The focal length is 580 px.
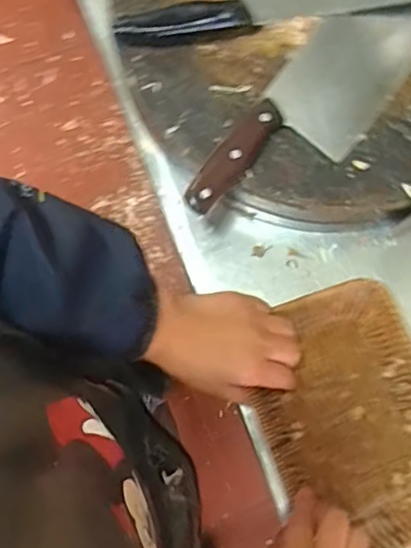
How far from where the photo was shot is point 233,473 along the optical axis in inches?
50.92

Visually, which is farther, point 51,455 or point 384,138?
point 384,138

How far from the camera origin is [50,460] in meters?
0.273

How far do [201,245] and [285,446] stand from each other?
19.9cm

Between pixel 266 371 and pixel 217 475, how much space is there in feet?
3.059

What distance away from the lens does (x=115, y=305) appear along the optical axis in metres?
0.370

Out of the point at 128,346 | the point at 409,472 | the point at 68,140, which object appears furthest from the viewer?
the point at 68,140

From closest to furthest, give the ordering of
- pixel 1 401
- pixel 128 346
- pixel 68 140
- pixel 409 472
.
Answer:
1. pixel 1 401
2. pixel 128 346
3. pixel 409 472
4. pixel 68 140

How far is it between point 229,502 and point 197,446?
134 millimetres

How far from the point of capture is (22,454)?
257mm

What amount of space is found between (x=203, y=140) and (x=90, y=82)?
42.29 inches

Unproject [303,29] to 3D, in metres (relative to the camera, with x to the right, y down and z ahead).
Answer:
(0.090, -0.224, 0.516)

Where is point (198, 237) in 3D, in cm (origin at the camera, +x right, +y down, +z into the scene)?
(-0.7, -3.6, 56.6)

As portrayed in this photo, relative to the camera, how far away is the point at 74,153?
4.853 ft

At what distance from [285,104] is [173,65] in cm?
11.4

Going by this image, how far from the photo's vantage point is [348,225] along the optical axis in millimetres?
542

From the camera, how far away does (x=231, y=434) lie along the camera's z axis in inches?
51.23

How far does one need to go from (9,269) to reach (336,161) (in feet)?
0.982

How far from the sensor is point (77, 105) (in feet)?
4.848

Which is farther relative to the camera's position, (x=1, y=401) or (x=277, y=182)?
(x=277, y=182)

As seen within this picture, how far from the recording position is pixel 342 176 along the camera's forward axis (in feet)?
1.650

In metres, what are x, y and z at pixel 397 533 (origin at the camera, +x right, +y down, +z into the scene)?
(0.152, 0.204, 0.467)

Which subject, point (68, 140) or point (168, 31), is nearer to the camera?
point (168, 31)
